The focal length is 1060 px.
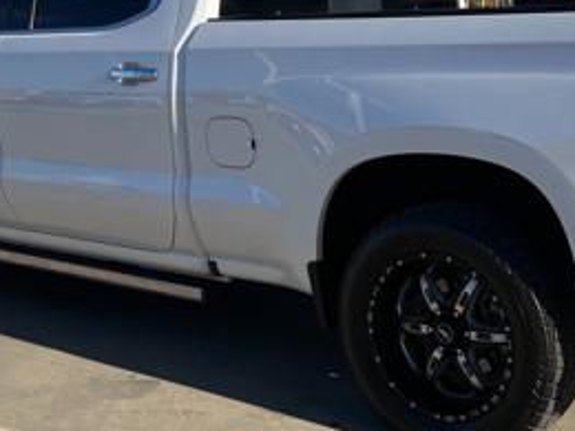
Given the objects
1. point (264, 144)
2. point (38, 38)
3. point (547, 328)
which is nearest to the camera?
point (547, 328)

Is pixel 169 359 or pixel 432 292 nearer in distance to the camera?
pixel 432 292

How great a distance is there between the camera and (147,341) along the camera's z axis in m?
4.93

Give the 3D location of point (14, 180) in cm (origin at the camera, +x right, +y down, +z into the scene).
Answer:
(-121, -16, 482)

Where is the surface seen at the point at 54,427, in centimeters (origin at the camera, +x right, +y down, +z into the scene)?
(-86, 78, 398)

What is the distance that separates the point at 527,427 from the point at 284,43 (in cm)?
152

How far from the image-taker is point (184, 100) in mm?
3988

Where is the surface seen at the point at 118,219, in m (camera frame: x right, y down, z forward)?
(-0.69, 0.02, 4.40)

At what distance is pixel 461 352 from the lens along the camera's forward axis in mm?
3479

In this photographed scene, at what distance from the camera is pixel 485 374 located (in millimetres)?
3456

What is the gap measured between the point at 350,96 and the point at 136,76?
3.37 feet

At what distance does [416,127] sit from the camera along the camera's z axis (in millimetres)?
3298

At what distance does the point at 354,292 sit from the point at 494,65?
95cm

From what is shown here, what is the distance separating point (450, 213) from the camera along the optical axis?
133 inches

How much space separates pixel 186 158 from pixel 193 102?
0.73 ft

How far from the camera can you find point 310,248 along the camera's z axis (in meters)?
3.77

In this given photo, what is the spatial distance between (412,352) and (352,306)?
0.26 metres

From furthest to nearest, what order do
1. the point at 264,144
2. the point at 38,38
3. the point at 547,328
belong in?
the point at 38,38 > the point at 264,144 > the point at 547,328

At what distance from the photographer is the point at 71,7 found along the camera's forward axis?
4.59 m

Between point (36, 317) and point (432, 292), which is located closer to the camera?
point (432, 292)

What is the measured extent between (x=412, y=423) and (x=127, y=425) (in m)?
1.09

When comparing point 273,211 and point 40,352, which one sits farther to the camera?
point 40,352

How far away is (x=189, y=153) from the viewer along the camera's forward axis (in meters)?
4.04
